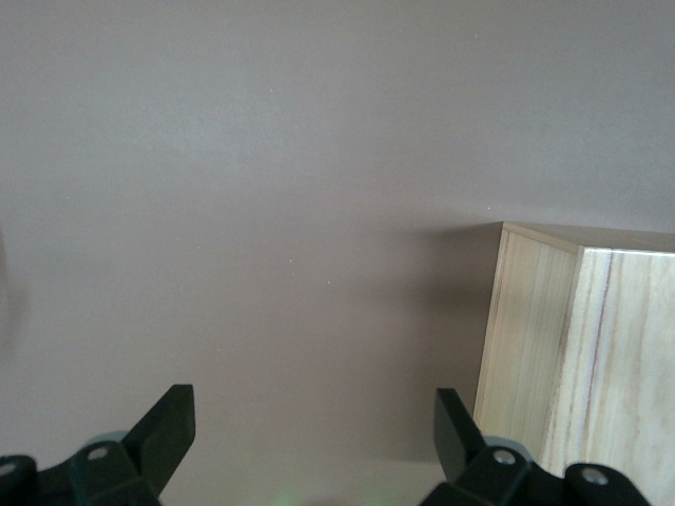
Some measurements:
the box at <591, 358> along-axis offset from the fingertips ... 253 mm
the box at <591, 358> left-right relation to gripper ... Right
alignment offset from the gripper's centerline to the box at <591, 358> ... Right by 270 mm and down by 66 mm
